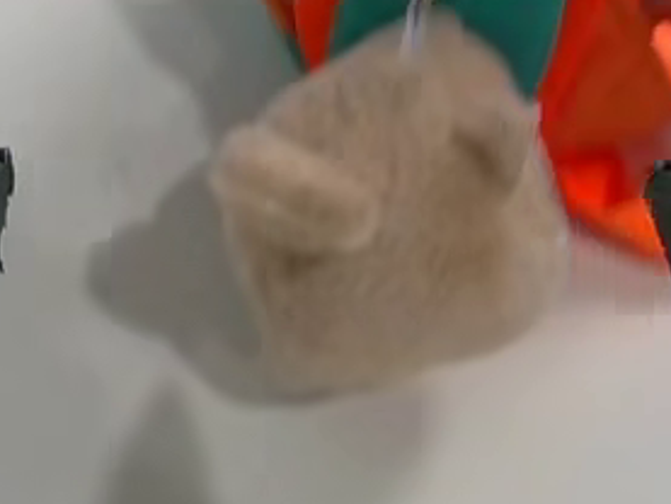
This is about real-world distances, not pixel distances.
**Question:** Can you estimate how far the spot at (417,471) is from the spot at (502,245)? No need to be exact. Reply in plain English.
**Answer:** Between the spot at (502,245) and the spot at (417,471), the distance is 0.05 metres.

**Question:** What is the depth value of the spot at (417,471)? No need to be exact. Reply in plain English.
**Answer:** Looking through the camera, the spot at (417,471) is about 0.20 metres away.

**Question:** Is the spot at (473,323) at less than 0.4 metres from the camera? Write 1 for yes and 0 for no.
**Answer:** 1

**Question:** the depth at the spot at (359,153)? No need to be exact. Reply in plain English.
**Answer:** The z-distance from the camera to the spot at (359,153) is 0.16 metres.

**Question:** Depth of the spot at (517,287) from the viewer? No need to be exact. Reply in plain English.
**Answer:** The camera sees the spot at (517,287) at a depth of 0.18 metres.

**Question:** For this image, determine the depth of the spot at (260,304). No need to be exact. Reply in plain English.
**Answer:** The range from the camera to the spot at (260,304) is 0.18 metres.

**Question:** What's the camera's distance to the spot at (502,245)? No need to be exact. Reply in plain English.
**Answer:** The camera sees the spot at (502,245) at a depth of 0.17 metres.

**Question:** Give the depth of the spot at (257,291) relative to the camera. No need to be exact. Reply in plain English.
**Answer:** The camera sees the spot at (257,291) at a depth of 0.18 metres.

